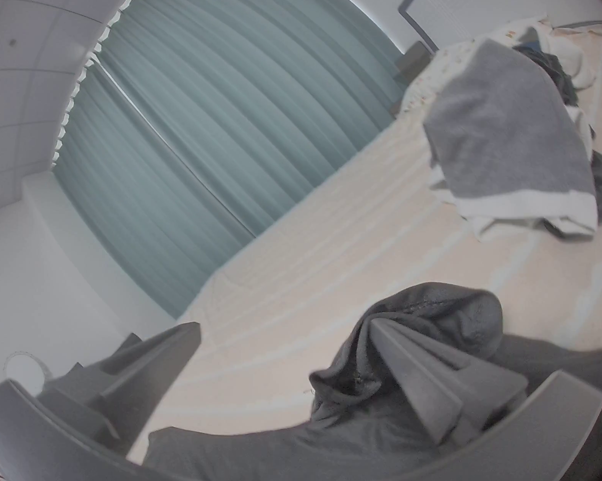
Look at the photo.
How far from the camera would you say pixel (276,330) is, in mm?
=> 310 mm
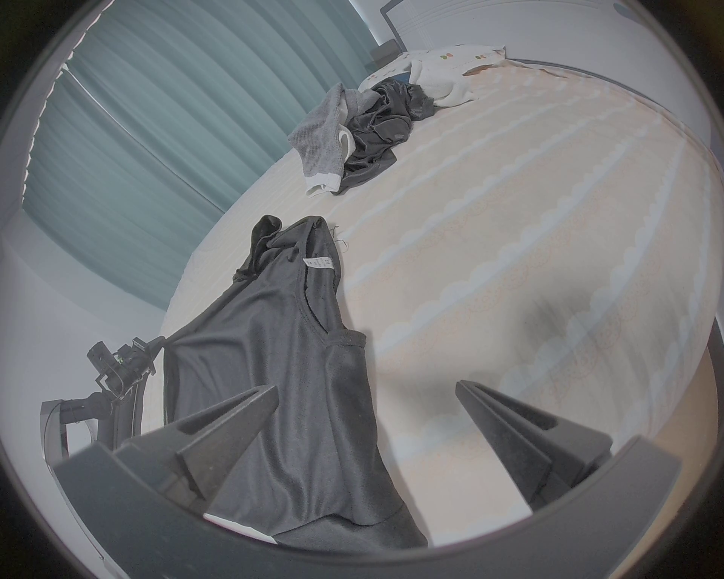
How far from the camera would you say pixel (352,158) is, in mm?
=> 293 mm
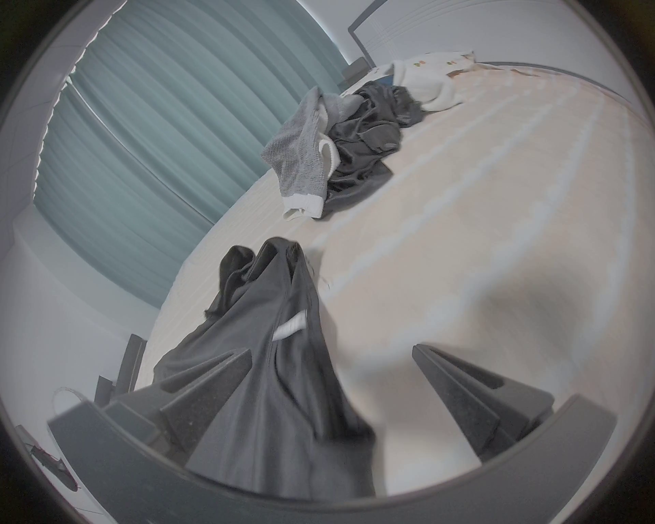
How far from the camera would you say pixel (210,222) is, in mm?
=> 1406 mm
